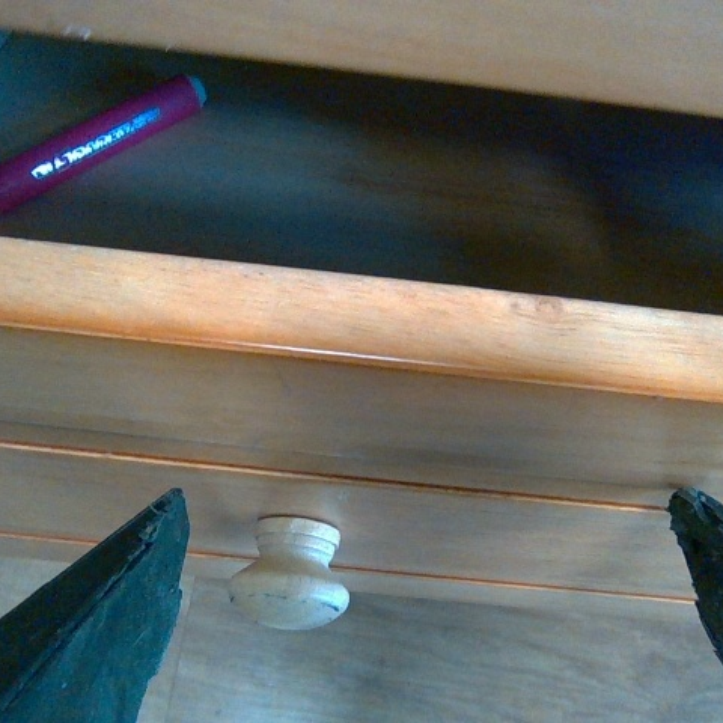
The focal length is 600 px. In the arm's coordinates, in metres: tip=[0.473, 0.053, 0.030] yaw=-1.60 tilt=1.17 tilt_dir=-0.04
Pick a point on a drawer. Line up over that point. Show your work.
Drawer: at (494, 437)
Going straight down, the gripper lands at: (421, 503)
Gap right in the image ≈ 0.008 m
Gap up in the image ≈ 0.000 m
Image right, in the arm's axes = (cos(yaw), sin(yaw)) = (cos(-1.60), sin(-1.60)) = (-0.029, -1.000)
Image up, in the arm's axes = (-sin(yaw), cos(yaw)) = (1.000, -0.029)
Move = gap right · image right + gap up · image up = 0.008 · (-0.029, -1.000) + 0.000 · (1.000, -0.029) = (0.000, -0.008) m
New position = tip + move = (0.473, 0.053) + (0.000, -0.008) = (0.473, 0.045) m
Length of the move = √(0.000² + (-0.008)²) = 0.008 m
Lined up before the move (within 0.02 m)? 0.008 < 0.02, so yes
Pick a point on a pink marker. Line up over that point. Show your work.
Pink marker: at (79, 146)
Going straight down, the gripper lands at: (421, 503)
Gap right in the image ≈ -0.119 m
Gap up in the image ≈ 0.156 m
Image right, in the arm's axes = (cos(yaw), sin(yaw)) = (cos(-1.60), sin(-1.60)) = (-0.029, -1.000)
Image up, in the arm's axes = (-sin(yaw), cos(yaw)) = (1.000, -0.029)
Move = gap right · image right + gap up · image up = -0.119 · (-0.029, -1.000) + 0.156 · (1.000, -0.029) = (0.159, 0.114) m
New position = tip + move = (0.473, 0.053) + (0.159, 0.114) = (0.632, 0.167) m
Length of the move = √(0.159² + 0.114²) = 0.196 m
Lined up before the move (within 0.02 m)? 0.196 ≥ 0.02, so no
